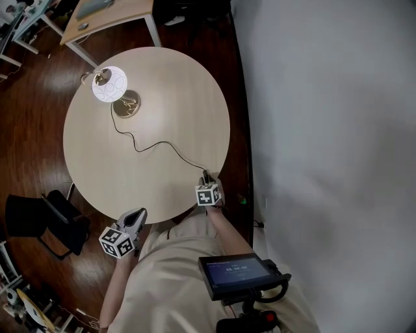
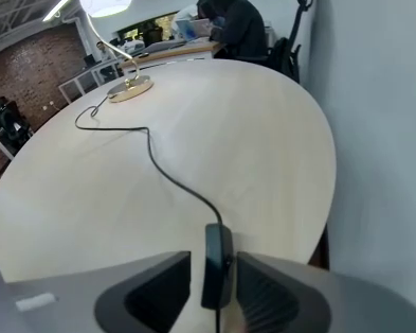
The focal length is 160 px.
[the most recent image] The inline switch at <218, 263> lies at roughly 10.2 cm from the camera.
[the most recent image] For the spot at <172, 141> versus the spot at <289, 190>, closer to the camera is the spot at <289, 190>.
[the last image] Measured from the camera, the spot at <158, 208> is 16.8 cm away.
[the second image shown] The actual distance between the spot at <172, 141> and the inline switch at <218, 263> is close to 19.0 cm.
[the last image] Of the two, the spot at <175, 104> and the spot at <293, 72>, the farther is the spot at <293, 72>.
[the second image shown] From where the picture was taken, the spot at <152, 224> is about 15.6 cm away.
